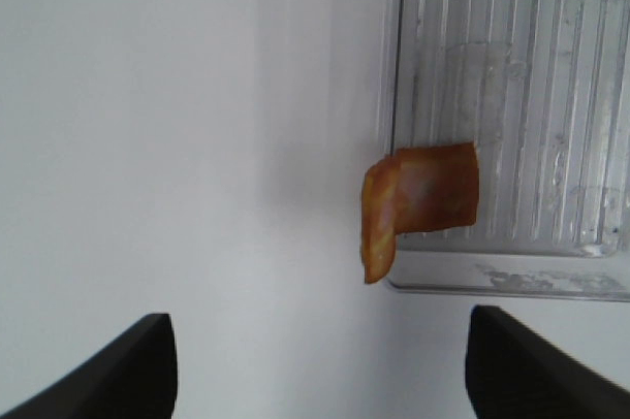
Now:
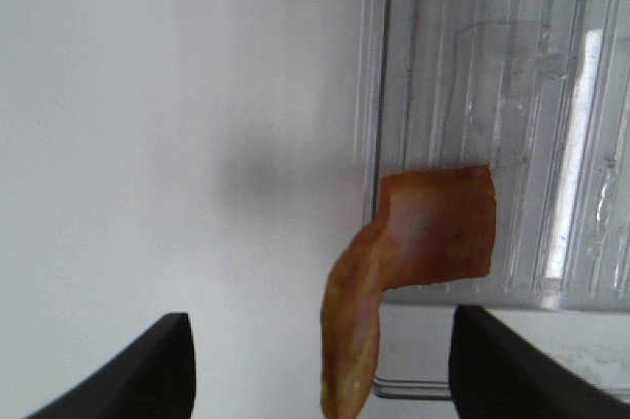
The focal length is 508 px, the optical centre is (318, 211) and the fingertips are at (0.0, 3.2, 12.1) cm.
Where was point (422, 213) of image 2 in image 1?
[425, 178]
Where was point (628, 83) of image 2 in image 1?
[569, 83]
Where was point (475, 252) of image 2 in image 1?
[464, 206]
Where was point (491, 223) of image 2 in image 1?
[475, 185]
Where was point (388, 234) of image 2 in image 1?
[401, 190]
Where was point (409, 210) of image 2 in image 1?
[415, 175]
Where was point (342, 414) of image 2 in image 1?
[372, 267]
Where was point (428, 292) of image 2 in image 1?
[431, 240]
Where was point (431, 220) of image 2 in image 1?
[431, 184]
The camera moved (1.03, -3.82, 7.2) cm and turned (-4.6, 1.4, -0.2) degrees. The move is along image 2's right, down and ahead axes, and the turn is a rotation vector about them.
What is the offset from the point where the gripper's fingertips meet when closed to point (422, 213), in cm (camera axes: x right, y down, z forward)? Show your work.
In image 1: (425, 178)
Lens distortion: small
Without the rotation = (425, 178) rotated by (4.6, -1.4, 0.2) degrees = (413, 137)
Parallax in y = 137 - 213 = -76 px
Pixels from centre = 137 - 211 = -74 px
Depth = (focal length * move down - pixels from centre * move ahead) / parallax = (508 * (-3.82) - (-74) * 7.2) / (-76) = (-1940.56 - (-532.8)) / (-76) = -1407.76 / (-76) = 18.5 cm
Right of the camera = (x - centre x) * depth / focal length = (422 - 318) * 18.5 / 508 = 3.8 cm
Down from the camera = (y - centre y) * depth / focal length = (213 - 211) * 18.5 / 508 = 0.1 cm
From the fingertips = (right, down, depth) - fingertips = (3.8, 0.1, 18.5) - (0.0, 3.2, 12.1) = (3.8, -3.1, 6.4) cm
Would the fingertips close on that exact spot? no
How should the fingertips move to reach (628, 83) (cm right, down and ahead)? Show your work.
In image 1: (569, 83)
Lens distortion: small
Without the rotation = (569, 83) rotated by (4.6, -1.4, 0.2) degrees = (560, 41)
Parallax in x = 560 - 628 = -68 px
Pixels from centre = 560 - 318 = 242 px
Depth = (focal length * move right - pixels from centre * move ahead) / parallax = (508 * 1.03 - 242 * 7.2) / (-68) = (523.24 - 1742.4) / (-68) = -1219.16 / (-68) = 17.9 cm
Right of the camera = (x - centre x) * depth / focal length = (628 - 318) * 17.9 / 508 = 10.9 cm
Down from the camera = (y - centre y) * depth / focal length = (83 - 211) * 17.9 / 508 = -4.5 cm
From the fingertips = (right, down, depth) - fingertips = (10.9, -4.5, 17.9) - (0.0, 3.2, 12.1) = (10.9, -7.7, 5.8) cm
Would the fingertips close on that exact spot? no
